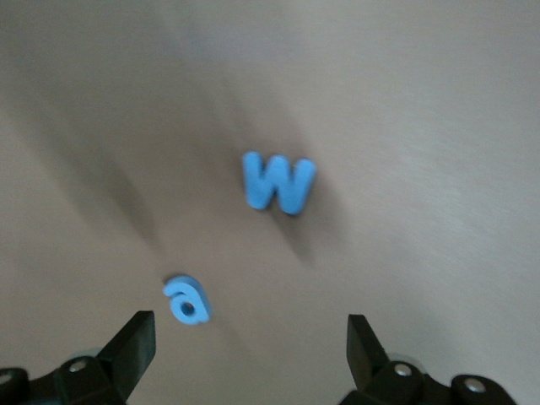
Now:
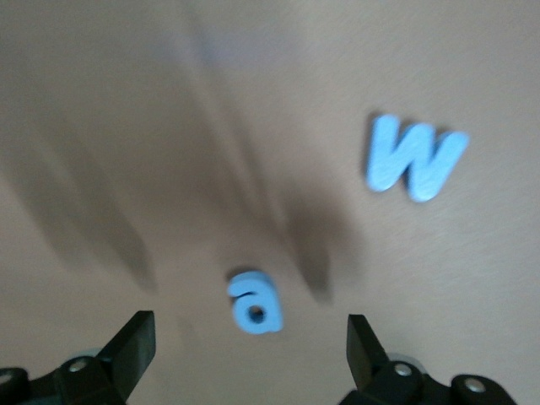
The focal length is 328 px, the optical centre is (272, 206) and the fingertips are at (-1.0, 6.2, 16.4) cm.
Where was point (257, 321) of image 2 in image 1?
[189, 314]
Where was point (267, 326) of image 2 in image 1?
[197, 318]
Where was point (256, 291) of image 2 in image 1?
[186, 292]
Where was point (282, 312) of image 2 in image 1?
[208, 308]
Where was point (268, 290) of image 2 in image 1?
[193, 290]
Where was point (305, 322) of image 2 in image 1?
[228, 314]
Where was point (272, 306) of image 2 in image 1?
[199, 304]
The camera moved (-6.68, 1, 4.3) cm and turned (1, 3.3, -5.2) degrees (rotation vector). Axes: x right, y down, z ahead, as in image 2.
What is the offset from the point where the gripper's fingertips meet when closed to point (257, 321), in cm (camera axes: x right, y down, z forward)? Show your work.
In image 1: (189, 314)
Lens distortion: small
Corrected for the turn = (189, 314) rotated by (-1, -3.3, 5.2) degrees = (158, 313)
Shift in x = 158 - 257 = -99 px
Pixels from centre = 158 - 272 = -114 px
Depth = (focal length * move right - pixels from centre * move ahead) / shift = (328 * (-6.68) - (-114) * 4.3) / (-99) = (-2191.04 - (-490.2)) / (-99) = -1700.84 / (-99) = 17.2 cm
Right of the camera = (x - centre x) * depth / focal length = (257 - 272) * 17.2 / 328 = -0.8 cm
Down from the camera = (y - centre y) * depth / focal length = (321 - 206) * 17.2 / 328 = 6.0 cm
From the fingertips = (right, down, depth) - fingertips = (-0.8, 6.0, 17.2) - (-1.0, 6.2, 16.4) = (0.2, -0.2, 0.8) cm
Would closing now pinch that exact spot? maybe
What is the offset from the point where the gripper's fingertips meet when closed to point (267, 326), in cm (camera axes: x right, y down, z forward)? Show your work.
In image 1: (197, 318)
Lens distortion: small
Corrected for the turn = (197, 318) rotated by (-1, -3.3, 5.2) degrees = (166, 318)
Shift in x = 166 - 267 = -101 px
Pixels from centre = 166 - 272 = -106 px
Depth = (focal length * move right - pixels from centre * move ahead) / shift = (328 * (-6.68) - (-106) * 4.3) / (-101) = (-2191.04 - (-455.8)) / (-101) = -1735.24 / (-101) = 17.2 cm
Right of the camera = (x - centre x) * depth / focal length = (267 - 272) * 17.2 / 328 = -0.3 cm
Down from the camera = (y - centre y) * depth / focal length = (326 - 206) * 17.2 / 328 = 6.3 cm
From the fingertips = (right, down, depth) - fingertips = (-0.3, 6.3, 17.2) - (-1.0, 6.2, 16.4) = (0.7, 0.1, 0.8) cm
Would closing now pinch that exact spot? maybe
